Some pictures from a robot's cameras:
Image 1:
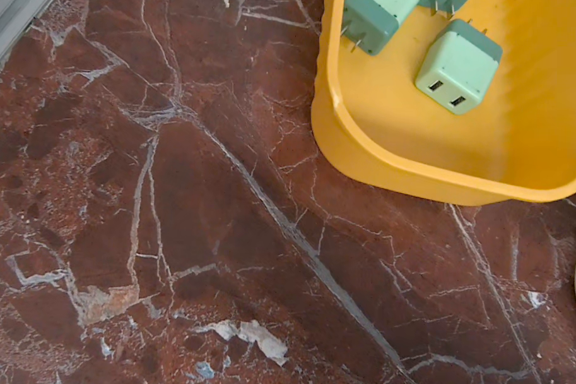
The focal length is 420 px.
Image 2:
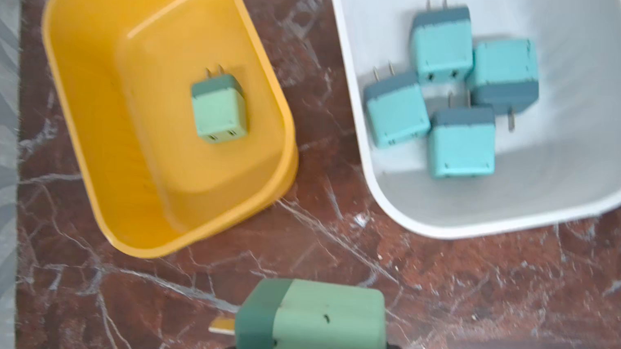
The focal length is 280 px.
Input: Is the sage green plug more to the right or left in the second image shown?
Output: left
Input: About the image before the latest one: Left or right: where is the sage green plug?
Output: right
